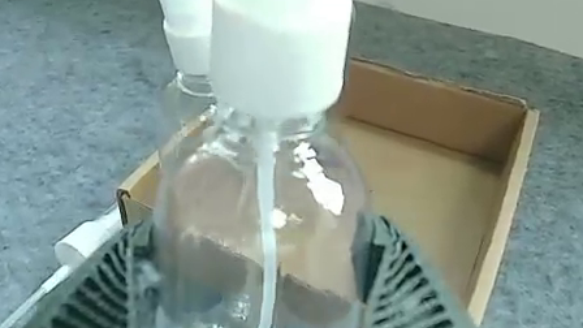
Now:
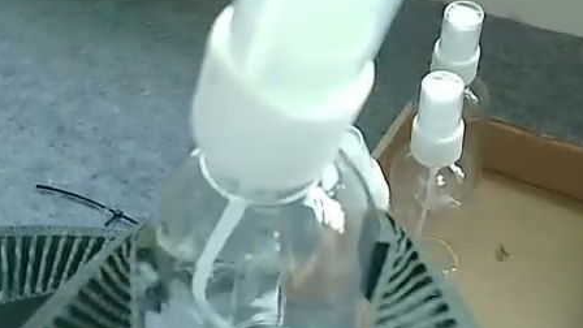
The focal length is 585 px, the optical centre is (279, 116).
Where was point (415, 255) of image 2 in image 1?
on the gripper
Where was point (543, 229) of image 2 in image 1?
[406, 170]
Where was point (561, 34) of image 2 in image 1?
[427, 19]
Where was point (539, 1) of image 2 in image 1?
out of view
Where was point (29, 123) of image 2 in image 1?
out of view
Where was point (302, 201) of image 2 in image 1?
moved
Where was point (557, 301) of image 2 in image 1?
[418, 232]
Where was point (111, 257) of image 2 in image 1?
on the gripper
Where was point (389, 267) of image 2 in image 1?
on the gripper
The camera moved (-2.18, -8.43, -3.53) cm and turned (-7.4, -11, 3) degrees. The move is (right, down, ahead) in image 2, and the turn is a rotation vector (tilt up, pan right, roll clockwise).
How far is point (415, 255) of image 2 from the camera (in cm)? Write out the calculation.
In image 1: it moves with the camera, so can't triangulate
Depth: about 10.7 cm
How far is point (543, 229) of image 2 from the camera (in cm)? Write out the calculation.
In image 1: (406, 170)
Lens distortion: small
Without the rotation = (406, 170) rotated by (7.4, 11, -3) degrees = (531, 85)
Parallax in y = 85 - 229 = -144 px
Pixels from centre = 85 - 116 = -31 px
Depth = (focal length * move down - pixels from centre * move ahead) / parallax = (585 * (-8.43) - (-31) * (-3.53)) / (-144) = (-4931.55 - 109.43) / (-144) = -5040.98 / (-144) = 35.0 cm
